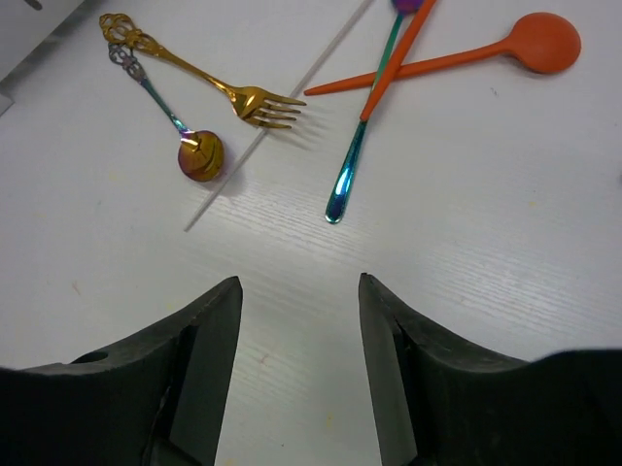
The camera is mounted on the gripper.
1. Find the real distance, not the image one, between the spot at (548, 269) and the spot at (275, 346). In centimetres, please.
17.1
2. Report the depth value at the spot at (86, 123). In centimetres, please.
30.0
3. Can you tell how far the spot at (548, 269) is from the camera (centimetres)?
22.2
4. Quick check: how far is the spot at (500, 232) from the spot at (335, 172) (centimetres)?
10.8
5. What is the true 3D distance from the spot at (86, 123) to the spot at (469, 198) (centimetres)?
29.0
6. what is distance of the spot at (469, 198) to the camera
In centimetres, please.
23.7
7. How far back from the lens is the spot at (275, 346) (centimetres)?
24.5
